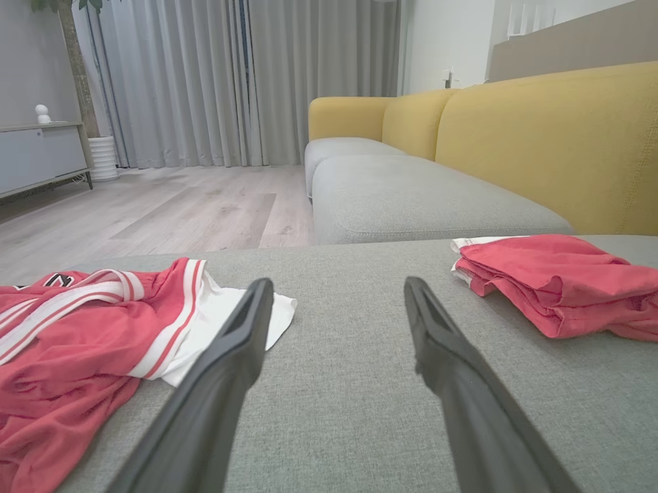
What distance separates the surface at (404, 57) from the camera in metres?
It's roughly 3.29 m from the lens.
What's the camera depth reading for the surface at (223, 92) in metres?
Roughly 3.50 m from the viewpoint.
Which is more close to camera, the surface at (536, 366) or the surface at (306, 77)?
The surface at (536, 366) is nearer.
how far is it the surface at (223, 92) to the surface at (404, 57)
(in metres)
Roughly 1.84 m in a straight line.
Camera-wise, the surface at (411, 132) or the surface at (333, 60), which is closer?
The surface at (411, 132) is the nearer one.
What's the camera depth reading for the surface at (238, 287) in metres?
The depth is 0.36 m.
In three-dimensional space, how far apart are the surface at (306, 77) and the surface at (333, 60) in metres?
Around 0.32 m, point to point.
